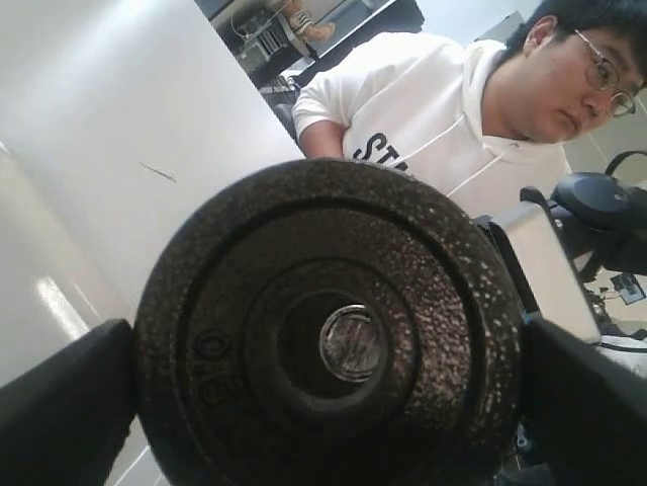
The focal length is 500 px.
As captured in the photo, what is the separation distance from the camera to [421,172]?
0.816 meters

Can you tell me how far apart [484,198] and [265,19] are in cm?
202.7

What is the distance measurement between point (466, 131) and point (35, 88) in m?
0.634

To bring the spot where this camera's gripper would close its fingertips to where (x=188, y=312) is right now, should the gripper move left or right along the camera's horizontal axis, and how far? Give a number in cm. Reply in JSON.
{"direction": "left", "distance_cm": 3.1}

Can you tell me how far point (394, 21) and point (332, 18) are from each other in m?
0.436

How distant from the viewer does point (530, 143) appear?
774mm

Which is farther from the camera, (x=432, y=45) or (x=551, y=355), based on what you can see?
(x=432, y=45)

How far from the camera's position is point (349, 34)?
3364 millimetres

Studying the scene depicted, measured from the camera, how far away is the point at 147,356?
10.7 centimetres

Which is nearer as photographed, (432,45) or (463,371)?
(463,371)

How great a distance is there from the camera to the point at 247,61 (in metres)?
2.548

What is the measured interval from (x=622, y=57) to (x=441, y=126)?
276 mm

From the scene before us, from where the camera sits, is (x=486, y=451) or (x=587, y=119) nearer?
(x=486, y=451)

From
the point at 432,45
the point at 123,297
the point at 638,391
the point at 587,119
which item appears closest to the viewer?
the point at 638,391

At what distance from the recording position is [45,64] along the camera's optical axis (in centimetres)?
34.8

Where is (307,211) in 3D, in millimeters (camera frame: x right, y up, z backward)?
(-3, 2, -111)

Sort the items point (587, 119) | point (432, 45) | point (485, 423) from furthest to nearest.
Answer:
point (432, 45) > point (587, 119) > point (485, 423)

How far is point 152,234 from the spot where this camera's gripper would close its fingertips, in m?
0.238

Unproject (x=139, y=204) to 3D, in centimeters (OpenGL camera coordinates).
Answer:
(-12.3, 1.1, -33.5)

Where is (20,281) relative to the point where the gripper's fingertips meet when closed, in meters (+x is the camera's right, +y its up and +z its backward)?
(-0.151, 0.001, -0.130)

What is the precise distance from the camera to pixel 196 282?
109 millimetres

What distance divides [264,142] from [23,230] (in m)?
0.338

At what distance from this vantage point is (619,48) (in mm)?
597

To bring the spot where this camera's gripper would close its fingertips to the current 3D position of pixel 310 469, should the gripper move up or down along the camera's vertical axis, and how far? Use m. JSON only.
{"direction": "down", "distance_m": 0.022}

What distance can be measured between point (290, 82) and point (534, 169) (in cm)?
280.8

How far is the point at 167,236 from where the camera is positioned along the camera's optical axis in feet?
1.115

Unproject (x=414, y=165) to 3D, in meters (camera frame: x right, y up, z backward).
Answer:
(0.154, 0.090, -0.820)
